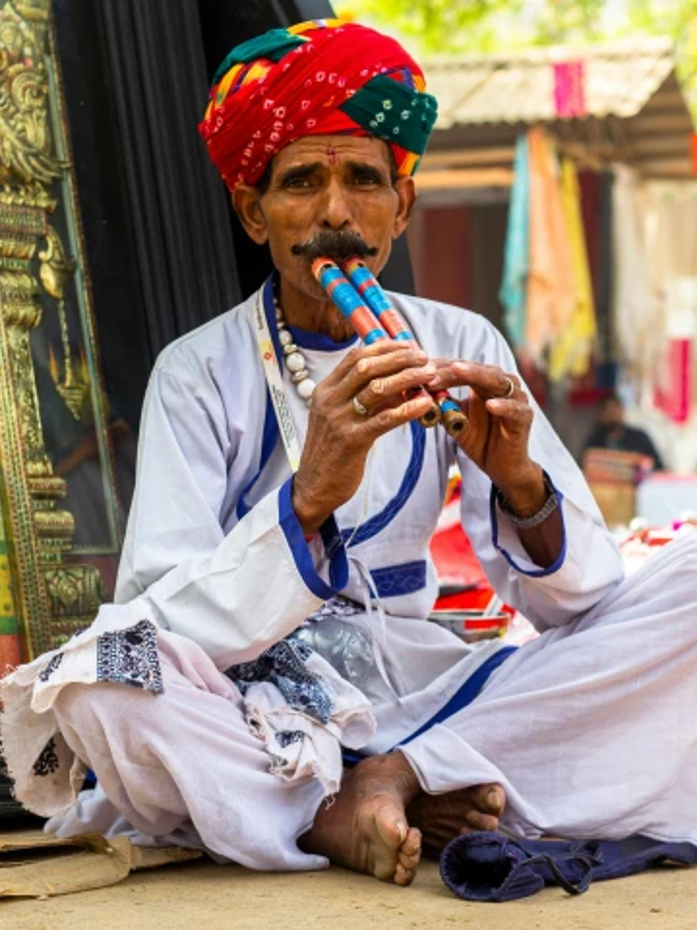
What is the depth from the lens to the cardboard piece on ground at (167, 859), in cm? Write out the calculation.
Opposite edges: (133, 858), (201, 858)
Actual size across the view ≈ 10.9 cm
Size in the image = 201 - 133 = 68 px
Focal length ≈ 1810 px
Distance = focal length × actual size / size in the image = 1810 × 10.9 / 68 = 290.1 cm
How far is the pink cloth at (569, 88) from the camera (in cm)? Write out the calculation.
Opposite edges: (569, 59), (571, 118)
Actual size across the view ≈ 33.9 cm
Size in the image = √((571 - 569)² + (118 - 59)²) = 59 px
Distance = focal length × actual size / size in the image = 1810 × 33.9 / 59 = 1040.0 cm
